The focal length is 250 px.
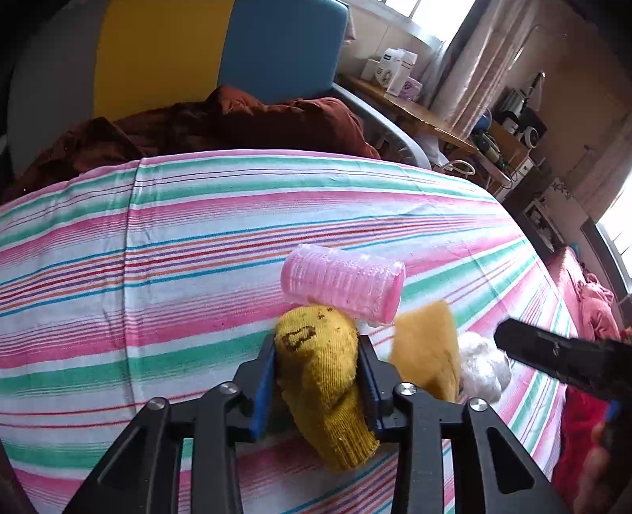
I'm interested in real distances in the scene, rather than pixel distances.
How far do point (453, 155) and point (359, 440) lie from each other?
4.038ft

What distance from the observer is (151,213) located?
159 mm

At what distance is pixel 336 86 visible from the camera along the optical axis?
2.344 ft

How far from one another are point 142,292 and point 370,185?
0.849ft

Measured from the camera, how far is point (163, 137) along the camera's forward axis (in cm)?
40.3

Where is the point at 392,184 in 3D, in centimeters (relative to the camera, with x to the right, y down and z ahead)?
(10.2, -9.9, 30.7)

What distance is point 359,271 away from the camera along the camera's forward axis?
0.12 m

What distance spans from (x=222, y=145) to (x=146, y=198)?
0.28 m

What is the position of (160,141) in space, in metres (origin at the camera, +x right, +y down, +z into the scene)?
(-0.323, -0.251, 0.398)

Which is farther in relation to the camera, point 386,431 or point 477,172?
point 477,172

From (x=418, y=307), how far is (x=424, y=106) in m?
1.43

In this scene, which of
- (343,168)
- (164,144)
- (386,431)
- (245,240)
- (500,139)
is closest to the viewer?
(386,431)

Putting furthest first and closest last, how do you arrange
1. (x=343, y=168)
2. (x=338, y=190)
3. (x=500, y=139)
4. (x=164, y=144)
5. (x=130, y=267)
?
(x=500, y=139)
(x=164, y=144)
(x=343, y=168)
(x=338, y=190)
(x=130, y=267)

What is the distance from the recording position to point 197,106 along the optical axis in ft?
1.50

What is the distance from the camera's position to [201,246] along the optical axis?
158 millimetres

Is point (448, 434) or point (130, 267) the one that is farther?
point (130, 267)

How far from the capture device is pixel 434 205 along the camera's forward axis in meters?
0.32

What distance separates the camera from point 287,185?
0.23 m

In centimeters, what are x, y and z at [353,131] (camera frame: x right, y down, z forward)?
(5.5, -18.7, 32.7)

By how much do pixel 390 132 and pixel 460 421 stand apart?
626 mm

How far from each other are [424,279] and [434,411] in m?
0.17

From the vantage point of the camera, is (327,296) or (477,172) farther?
(477,172)

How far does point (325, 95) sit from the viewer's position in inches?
27.47
